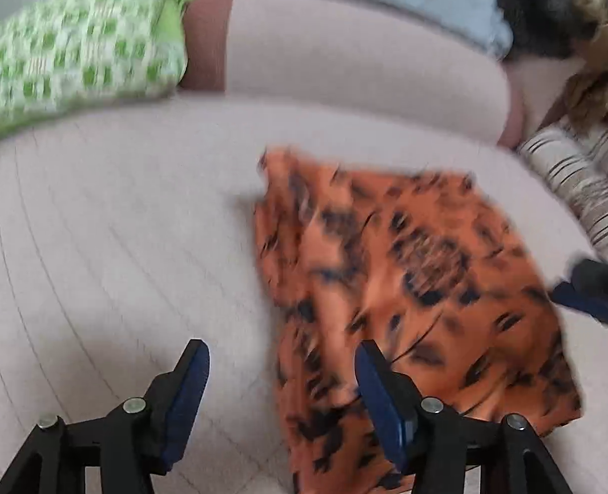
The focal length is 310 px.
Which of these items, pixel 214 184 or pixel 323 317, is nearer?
pixel 323 317

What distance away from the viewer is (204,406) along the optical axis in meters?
0.15

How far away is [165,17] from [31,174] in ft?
1.22

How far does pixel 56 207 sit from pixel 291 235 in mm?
233

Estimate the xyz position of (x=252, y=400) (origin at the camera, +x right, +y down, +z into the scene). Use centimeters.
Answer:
(-2.9, 8.8, 15.8)

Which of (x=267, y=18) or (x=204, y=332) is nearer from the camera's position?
(x=204, y=332)

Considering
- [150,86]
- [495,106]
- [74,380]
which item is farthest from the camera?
[495,106]

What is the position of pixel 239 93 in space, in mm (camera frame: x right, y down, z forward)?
(-109, -276, 491)

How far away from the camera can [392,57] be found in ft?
1.62

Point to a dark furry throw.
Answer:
[539,14]

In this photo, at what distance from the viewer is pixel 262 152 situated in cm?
34.5

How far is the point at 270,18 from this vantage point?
1.418 feet

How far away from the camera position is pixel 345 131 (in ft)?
1.44

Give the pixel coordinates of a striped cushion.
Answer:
(596, 193)

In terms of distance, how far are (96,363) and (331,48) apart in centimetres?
56.7

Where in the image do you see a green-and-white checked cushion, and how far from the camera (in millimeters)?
[49,62], 258 millimeters

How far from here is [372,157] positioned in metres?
0.39

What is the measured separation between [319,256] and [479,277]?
125mm

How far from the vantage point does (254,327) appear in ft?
0.63

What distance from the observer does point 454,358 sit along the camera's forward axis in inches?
5.91
